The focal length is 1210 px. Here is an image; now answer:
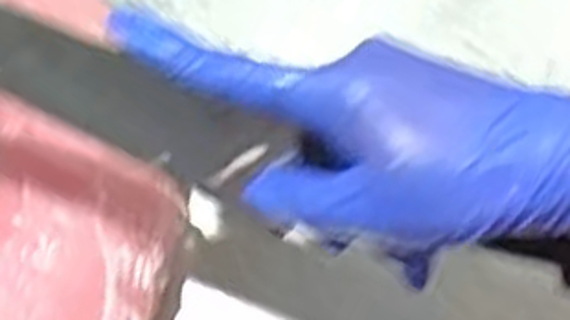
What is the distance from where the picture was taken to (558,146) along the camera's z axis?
1.383 ft

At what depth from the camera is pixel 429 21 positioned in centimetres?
66.6

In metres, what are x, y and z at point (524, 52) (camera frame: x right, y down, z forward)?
(0.127, -0.057, 0.653)

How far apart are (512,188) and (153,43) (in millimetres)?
142

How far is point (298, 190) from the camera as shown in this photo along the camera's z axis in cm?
45.2

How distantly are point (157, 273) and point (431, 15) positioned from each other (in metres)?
0.224

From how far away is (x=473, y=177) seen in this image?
16.72 inches

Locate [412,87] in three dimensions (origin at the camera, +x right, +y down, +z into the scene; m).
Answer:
(0.047, -0.026, 0.445)

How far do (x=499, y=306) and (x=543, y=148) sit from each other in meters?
0.182

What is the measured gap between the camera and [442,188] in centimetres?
42.8

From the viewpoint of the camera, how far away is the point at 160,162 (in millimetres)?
473

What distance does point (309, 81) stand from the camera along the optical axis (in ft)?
1.466

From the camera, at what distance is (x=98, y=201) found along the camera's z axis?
54.4 cm

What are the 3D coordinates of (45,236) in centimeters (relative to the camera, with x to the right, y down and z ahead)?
(-10.7, 3.4, 53.1)

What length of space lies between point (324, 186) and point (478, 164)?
57 mm

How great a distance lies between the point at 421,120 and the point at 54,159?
18.9 centimetres

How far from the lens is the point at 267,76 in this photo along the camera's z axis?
1.472 ft

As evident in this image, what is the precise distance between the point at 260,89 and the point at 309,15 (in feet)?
0.730
